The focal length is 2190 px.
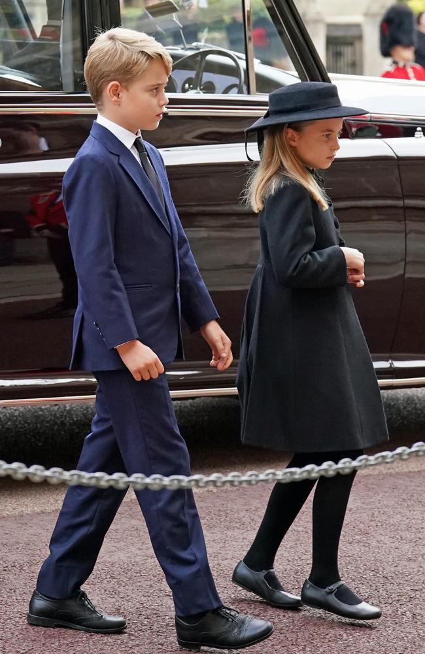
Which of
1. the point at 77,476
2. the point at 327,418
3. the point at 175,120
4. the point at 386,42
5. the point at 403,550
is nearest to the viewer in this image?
the point at 77,476

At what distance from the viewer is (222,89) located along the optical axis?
30.2 ft

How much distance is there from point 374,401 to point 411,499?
2376 mm

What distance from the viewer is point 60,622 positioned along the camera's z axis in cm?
618

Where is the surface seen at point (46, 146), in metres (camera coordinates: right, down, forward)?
(-0.65, -0.71, 8.54)

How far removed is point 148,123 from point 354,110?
663 millimetres

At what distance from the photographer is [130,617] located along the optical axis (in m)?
6.34

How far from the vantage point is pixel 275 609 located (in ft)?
21.3

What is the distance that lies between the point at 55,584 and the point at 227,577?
987mm

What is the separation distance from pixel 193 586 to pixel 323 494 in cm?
69

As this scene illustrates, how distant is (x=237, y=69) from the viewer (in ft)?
30.3

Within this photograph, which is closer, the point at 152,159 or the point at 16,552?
the point at 152,159

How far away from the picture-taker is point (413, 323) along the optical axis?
9.73 meters

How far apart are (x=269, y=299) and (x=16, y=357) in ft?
8.50

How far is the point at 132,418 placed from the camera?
229 inches

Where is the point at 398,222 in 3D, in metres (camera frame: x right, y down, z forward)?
(0.80, -0.45, 9.45)

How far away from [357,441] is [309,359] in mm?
273

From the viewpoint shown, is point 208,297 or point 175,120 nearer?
point 208,297

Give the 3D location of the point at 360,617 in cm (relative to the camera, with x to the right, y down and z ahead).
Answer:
(42, 82, 616)

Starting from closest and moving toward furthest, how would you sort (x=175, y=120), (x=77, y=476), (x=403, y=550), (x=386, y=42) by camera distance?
(x=77, y=476), (x=403, y=550), (x=175, y=120), (x=386, y=42)

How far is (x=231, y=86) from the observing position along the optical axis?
9.22 metres

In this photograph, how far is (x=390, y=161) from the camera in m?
9.41
